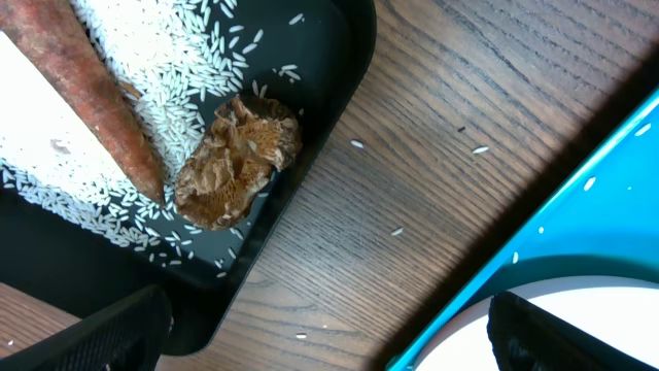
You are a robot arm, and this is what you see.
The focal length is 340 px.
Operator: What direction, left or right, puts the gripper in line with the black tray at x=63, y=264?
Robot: left
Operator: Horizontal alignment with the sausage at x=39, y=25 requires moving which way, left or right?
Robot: left
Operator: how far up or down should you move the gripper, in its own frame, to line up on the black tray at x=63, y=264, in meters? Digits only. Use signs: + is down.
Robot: 0.040
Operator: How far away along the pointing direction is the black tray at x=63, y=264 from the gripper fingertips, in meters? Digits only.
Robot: 0.066
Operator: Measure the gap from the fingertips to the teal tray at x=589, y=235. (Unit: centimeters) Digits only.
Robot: 14.1
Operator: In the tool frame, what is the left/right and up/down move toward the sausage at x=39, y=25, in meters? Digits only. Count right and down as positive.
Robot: [-0.110, -0.072]
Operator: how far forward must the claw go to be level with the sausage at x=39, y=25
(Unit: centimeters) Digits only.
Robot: 6.9
